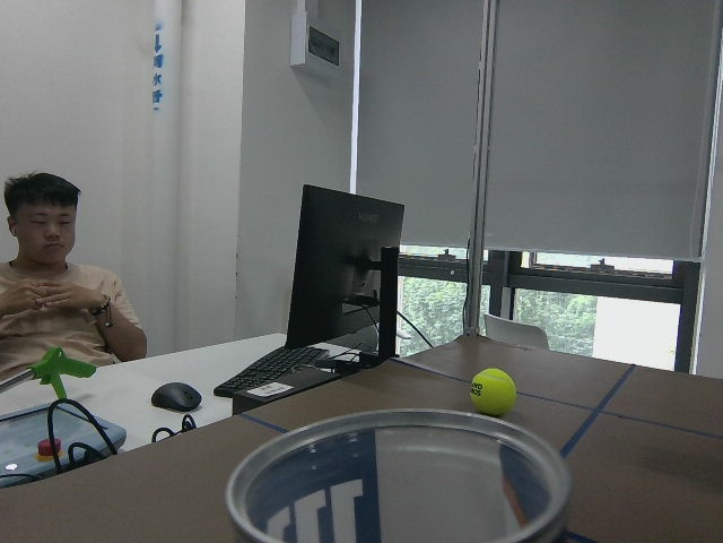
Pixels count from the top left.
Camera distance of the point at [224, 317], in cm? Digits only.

237.7

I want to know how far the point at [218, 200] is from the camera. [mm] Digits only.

2371

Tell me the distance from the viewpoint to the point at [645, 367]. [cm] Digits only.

112.3

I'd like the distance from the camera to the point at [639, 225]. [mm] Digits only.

2275

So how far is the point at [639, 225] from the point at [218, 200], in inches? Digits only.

73.3

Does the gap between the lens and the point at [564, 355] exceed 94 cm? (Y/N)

Y.

